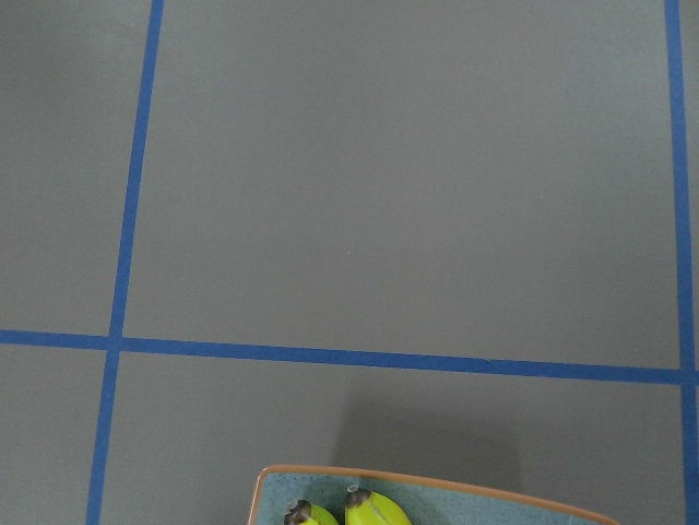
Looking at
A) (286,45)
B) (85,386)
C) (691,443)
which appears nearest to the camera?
(691,443)

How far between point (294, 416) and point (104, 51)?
327mm

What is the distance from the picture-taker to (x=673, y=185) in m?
0.364

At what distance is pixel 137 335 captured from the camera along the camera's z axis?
376 millimetres

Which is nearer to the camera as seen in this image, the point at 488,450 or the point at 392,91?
the point at 488,450

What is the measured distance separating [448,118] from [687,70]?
0.593 ft

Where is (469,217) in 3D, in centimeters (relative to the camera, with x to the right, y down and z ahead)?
(8.7, -3.5, 37.1)

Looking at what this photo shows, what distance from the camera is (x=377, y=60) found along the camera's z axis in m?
0.393

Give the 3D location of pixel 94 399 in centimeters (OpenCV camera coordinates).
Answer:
(-18.7, 9.9, 37.2)

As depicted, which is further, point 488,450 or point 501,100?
point 501,100

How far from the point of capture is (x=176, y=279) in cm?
38.0

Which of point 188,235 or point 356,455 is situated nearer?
point 356,455

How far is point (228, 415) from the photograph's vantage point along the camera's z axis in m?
0.363

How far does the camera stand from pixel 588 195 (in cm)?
36.7

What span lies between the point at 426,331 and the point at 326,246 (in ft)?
0.314

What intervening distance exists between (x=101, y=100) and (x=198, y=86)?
8.0 cm

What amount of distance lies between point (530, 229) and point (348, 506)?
0.735ft

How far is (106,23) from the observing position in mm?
415

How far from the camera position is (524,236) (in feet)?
1.202

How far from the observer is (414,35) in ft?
1.293

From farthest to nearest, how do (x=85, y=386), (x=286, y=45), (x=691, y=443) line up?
(x=286, y=45) → (x=85, y=386) → (x=691, y=443)

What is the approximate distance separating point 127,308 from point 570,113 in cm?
36.1

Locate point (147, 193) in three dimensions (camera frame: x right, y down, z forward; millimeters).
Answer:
(-155, -55, 391)
